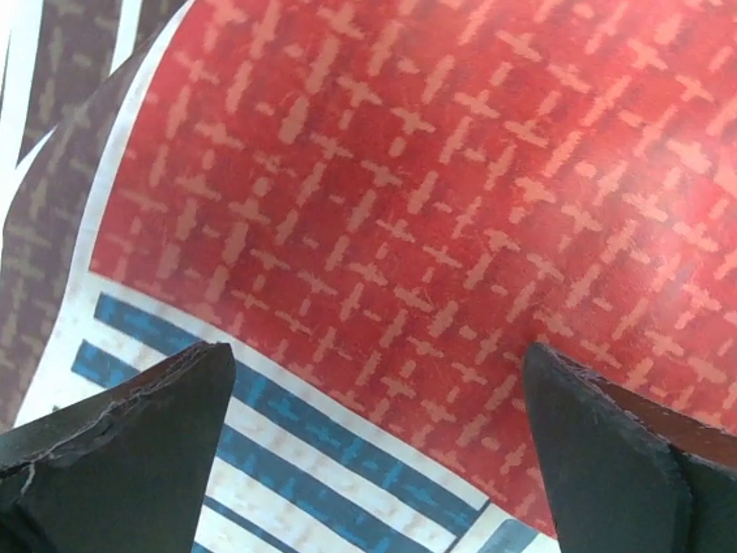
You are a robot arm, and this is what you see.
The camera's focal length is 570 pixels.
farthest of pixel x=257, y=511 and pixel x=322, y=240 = Pixel x=257, y=511
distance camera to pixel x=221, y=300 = 156 mm
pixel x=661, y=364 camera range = 139 mm
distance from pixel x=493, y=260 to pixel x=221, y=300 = 74 mm
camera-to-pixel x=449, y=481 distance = 160 mm
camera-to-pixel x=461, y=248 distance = 139 mm
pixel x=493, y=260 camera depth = 139 mm
